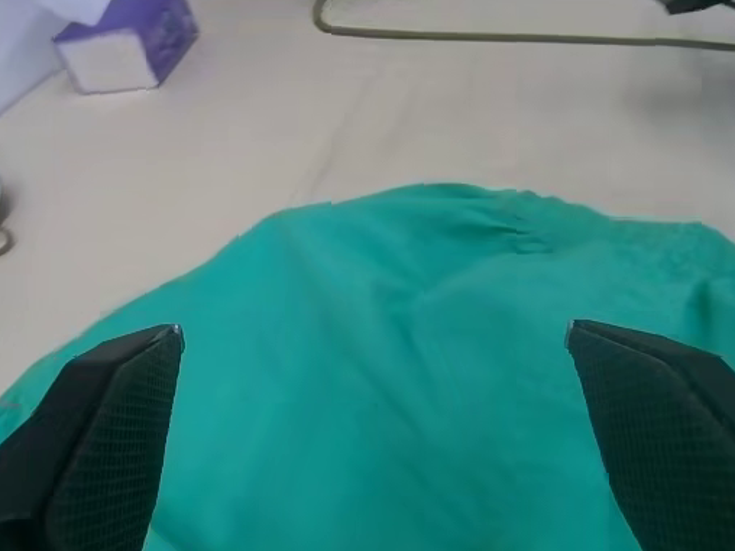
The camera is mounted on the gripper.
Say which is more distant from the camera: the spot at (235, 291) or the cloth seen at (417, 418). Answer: The spot at (235, 291).
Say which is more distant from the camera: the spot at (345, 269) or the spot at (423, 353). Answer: The spot at (345, 269).
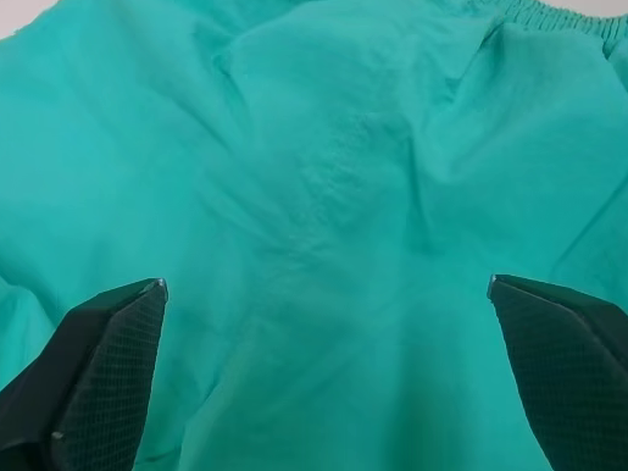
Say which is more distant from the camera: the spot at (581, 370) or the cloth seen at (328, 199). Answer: The cloth seen at (328, 199).
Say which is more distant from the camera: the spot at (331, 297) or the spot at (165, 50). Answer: The spot at (165, 50).
